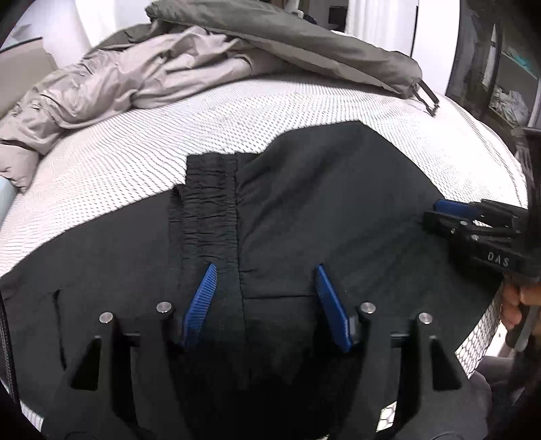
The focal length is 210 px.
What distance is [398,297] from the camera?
0.118 m

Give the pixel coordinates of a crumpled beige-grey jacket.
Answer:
(118,81)

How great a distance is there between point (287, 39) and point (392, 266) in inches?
19.62

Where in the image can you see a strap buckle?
[428,97]

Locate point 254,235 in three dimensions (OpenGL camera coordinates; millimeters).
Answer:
(-8, -13, -143)

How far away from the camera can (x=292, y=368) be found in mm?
96

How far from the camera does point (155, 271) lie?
0.428 ft

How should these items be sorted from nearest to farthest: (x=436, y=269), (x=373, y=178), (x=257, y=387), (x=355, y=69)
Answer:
1. (x=257, y=387)
2. (x=436, y=269)
3. (x=373, y=178)
4. (x=355, y=69)

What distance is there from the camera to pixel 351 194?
168 millimetres

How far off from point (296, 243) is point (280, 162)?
0.079 m

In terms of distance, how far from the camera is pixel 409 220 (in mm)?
155

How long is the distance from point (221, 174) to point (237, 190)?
23 millimetres

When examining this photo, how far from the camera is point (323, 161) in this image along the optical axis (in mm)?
187

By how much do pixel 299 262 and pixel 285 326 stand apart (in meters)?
0.043

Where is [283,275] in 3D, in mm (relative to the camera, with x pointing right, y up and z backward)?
(10, -37, -128)

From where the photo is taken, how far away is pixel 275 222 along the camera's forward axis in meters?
0.150

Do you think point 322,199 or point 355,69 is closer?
point 322,199

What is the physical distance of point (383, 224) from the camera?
5.99 inches

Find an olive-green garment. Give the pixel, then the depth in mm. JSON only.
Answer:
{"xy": [304, 44], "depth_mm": 360}

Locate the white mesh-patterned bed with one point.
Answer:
(135, 162)

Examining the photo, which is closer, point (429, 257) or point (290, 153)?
point (429, 257)
